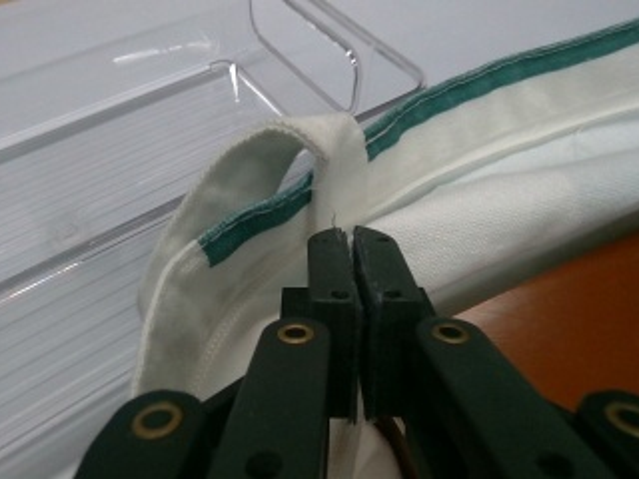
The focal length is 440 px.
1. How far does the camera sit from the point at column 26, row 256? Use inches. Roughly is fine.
Maybe 7 inches.
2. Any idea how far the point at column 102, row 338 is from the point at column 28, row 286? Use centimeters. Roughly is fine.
Just about 4 centimeters.
